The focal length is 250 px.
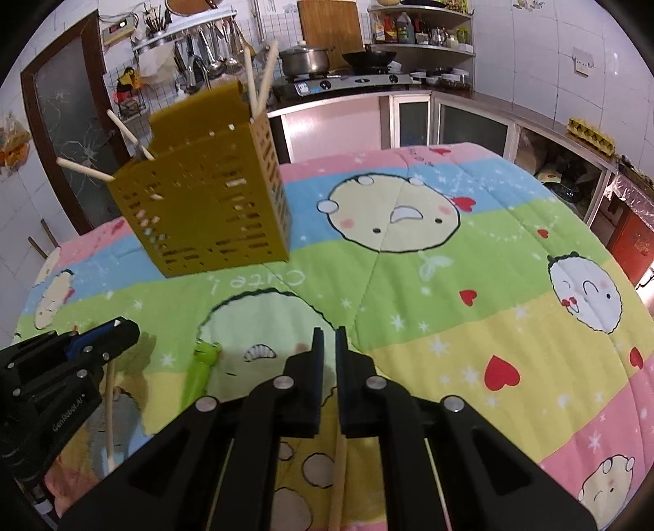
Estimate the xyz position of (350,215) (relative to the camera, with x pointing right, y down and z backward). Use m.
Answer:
(0.024, -0.055, -0.259)

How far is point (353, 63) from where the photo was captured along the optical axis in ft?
3.515

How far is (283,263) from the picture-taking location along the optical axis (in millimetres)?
231

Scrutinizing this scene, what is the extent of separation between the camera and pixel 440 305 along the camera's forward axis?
17.0 centimetres

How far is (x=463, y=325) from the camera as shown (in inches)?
6.08

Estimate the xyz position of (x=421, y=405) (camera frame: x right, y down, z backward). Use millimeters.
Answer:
(31, 46, -71)

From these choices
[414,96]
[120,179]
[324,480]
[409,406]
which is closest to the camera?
[409,406]

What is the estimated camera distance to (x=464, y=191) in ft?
0.866

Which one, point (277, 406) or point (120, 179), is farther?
point (120, 179)

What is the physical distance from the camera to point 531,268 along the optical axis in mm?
170

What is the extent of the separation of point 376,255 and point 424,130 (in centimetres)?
145.4

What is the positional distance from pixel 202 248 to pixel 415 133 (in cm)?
145.3

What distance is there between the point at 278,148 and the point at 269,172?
3.284 ft

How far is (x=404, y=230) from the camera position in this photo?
9.06 inches

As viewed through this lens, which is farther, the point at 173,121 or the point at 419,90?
the point at 419,90

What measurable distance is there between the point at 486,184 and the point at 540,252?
12.8 centimetres

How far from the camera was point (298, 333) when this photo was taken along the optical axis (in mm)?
177
